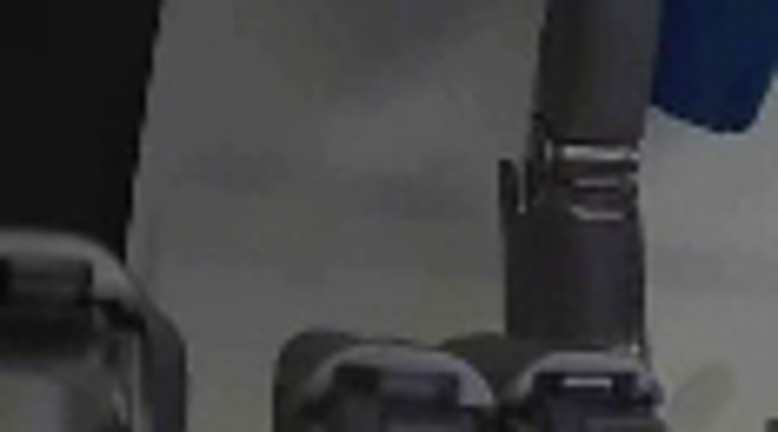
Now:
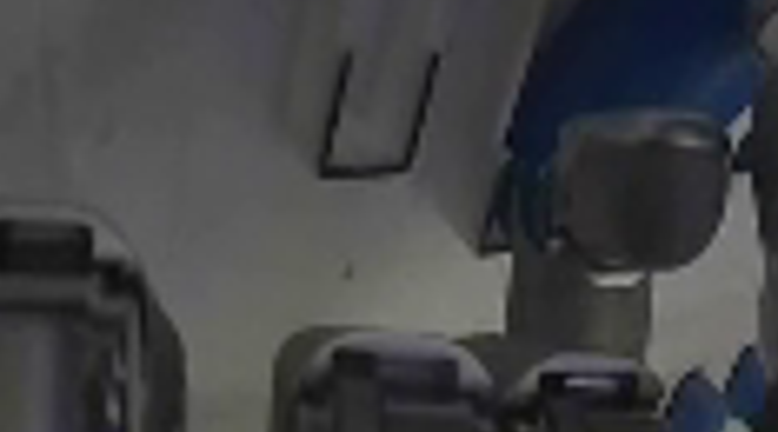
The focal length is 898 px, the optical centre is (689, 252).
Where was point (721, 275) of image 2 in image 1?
out of view
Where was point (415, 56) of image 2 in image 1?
out of view
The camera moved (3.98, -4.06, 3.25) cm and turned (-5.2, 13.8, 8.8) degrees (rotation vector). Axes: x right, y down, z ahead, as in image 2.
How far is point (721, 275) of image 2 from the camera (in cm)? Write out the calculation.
In image 1: out of view, so can't triangulate
Depth ~ 29.0 cm
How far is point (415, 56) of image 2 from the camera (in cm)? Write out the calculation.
In image 1: out of view, so can't triangulate
Depth ~ 14.6 cm
